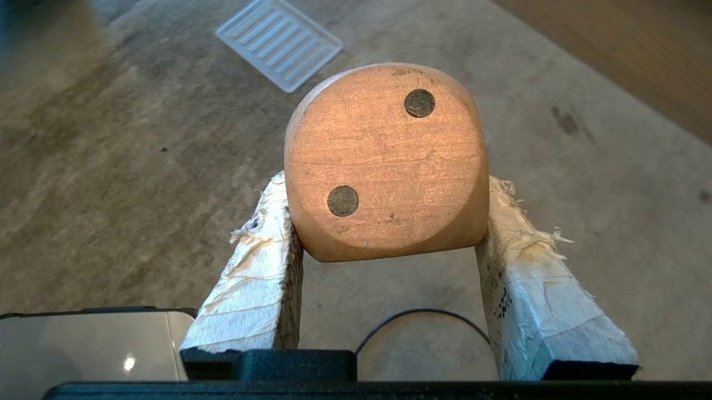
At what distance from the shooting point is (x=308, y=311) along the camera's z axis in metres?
0.646

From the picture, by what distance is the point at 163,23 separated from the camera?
2.929 feet

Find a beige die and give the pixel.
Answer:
[384,161]

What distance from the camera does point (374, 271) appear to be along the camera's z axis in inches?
26.16

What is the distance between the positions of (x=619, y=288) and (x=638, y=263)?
0.063 metres

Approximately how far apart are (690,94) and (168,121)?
1.144 meters

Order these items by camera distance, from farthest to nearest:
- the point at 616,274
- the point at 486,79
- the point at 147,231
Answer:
the point at 486,79, the point at 147,231, the point at 616,274

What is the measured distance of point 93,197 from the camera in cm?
74.5

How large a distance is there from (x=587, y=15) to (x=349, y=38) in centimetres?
57.2

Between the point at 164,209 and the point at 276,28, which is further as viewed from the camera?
the point at 276,28

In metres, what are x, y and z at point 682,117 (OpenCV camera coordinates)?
(0.690, -0.178, 0.741)

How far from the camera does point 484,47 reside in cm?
82.0

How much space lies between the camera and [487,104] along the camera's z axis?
76.8 cm

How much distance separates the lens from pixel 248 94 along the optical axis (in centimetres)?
80.7

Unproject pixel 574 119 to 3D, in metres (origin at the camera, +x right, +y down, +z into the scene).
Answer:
(0.463, -0.175, 0.748)

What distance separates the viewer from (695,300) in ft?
2.055

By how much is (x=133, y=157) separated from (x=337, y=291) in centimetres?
53.2

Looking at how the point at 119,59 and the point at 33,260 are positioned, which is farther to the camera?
the point at 119,59
